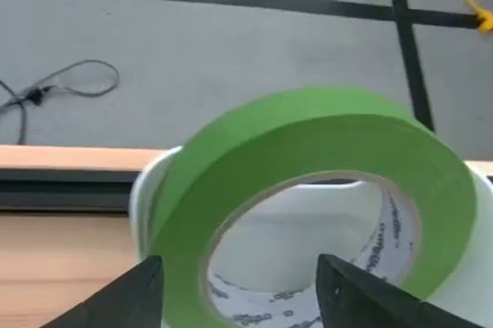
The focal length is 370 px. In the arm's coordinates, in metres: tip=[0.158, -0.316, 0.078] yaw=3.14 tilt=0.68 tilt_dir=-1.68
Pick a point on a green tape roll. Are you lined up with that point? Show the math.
Green tape roll: at (308, 134)
Spot straight below the gripper: (224, 285)
Error right in the image ~ 0.016 m
Error up in the image ~ 0.035 m
Image right, in the arm's axes = (cos(yaw), sin(yaw)) = (cos(3.14), sin(3.14)) = (-1.000, 0.002)
Image up, in the arm's axes = (-sin(yaw), cos(yaw)) = (-0.002, -1.000)
Move = error right * image right + error up * image up = 0.016 * (-1.000, 0.002) + 0.035 * (-0.002, -1.000) = (-0.016, -0.035) m
New position = tip + move = (0.158, -0.316) + (-0.016, -0.035) = (0.142, -0.351) m
Distance to move = sqrt((-0.016)**2 + (-0.035)**2) = 0.038 m
Lined up (within 0.02 m)? 0.038 >= 0.02, so no
